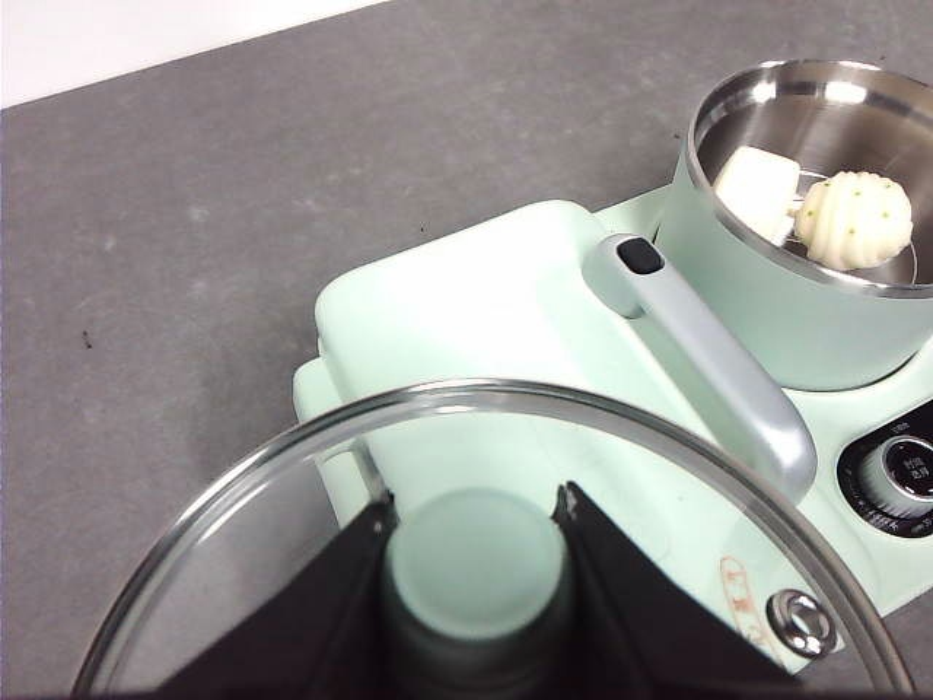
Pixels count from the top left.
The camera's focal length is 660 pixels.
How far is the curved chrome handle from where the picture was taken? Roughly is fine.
0.26 meters
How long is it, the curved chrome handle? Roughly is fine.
0.14 meters
